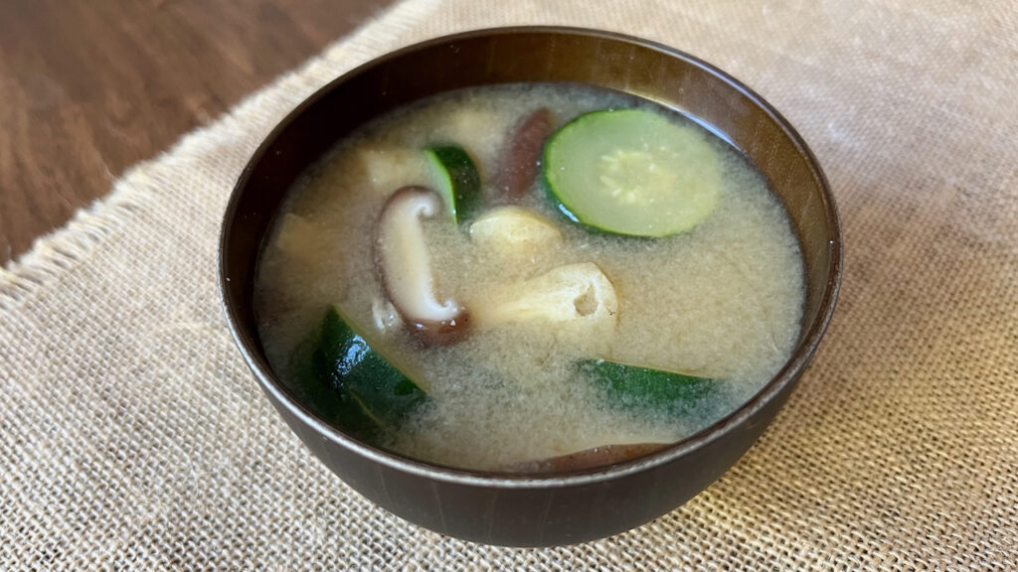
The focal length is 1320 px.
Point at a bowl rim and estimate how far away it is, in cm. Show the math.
Location: (539, 479)
Edge pixels: (223, 305), (839, 285)
Span in the image = √((839 - 223)² + (305 - 285)²) = 616 px
True span ≈ 10.3 cm
Distance = focal length × true span / span in the image = 1320 × 10.3 / 616 = 22.1 cm
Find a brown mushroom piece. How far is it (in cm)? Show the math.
Location: (592, 457)
Edge pixels: (514, 469), (667, 445)
Span in the image = √((667 - 514)² + (469 - 445)²) = 155 px
True span ≈ 2.7 cm
Distance = focal length × true span / span in the image = 1320 × 2.7 / 155 = 23.0 cm
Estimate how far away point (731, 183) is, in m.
0.28
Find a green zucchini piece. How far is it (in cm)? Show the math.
Location: (632, 172)
Edge pixels: (543, 162), (720, 185)
Span in the image = √((720 - 543)² + (185 - 162)²) = 178 px
True span ≈ 3.8 cm
Distance = focal length × true span / span in the image = 1320 × 3.8 / 178 = 28.2 cm
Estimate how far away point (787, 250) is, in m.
0.27
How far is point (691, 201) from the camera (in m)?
0.28
